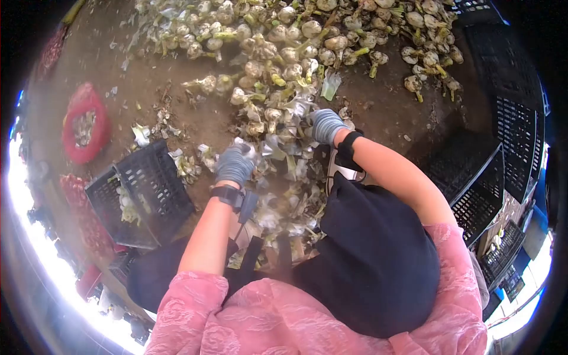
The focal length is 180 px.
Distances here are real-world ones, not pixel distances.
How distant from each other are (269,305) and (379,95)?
539mm

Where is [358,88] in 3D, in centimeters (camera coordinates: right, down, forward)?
(19.9, -26.1, 39.9)

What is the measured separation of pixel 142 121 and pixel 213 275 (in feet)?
1.846

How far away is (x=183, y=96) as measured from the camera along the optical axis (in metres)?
0.432

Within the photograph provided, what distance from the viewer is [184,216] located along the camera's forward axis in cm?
57.8

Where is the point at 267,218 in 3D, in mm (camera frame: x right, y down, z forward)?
(-46, 92, 528)

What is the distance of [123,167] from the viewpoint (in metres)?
0.329

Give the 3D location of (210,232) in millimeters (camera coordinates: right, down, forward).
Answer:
(-125, 79, 292)

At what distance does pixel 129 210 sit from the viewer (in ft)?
1.839

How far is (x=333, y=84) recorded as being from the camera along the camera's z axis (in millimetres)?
404

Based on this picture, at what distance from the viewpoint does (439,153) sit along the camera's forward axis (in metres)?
0.424

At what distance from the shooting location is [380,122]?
0.434 m

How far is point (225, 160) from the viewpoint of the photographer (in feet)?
1.218

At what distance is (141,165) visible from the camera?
15.70 inches

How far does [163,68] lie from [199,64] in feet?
0.475

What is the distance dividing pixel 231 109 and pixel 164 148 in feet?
0.881
